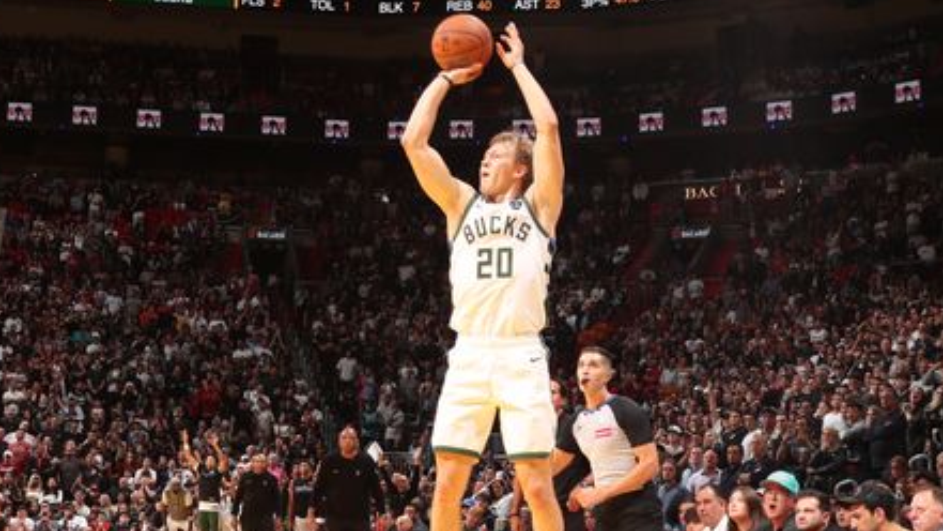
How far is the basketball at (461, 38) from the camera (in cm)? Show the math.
Edges: (430, 41), (493, 41)
True size ≈ 30.9 cm
Apparent size = 493 - 430 = 63 px
Focal length ≈ 1530 px
Depth = focal length * true size / apparent size = 1530 * 30.9 / 63 = 750.4 cm
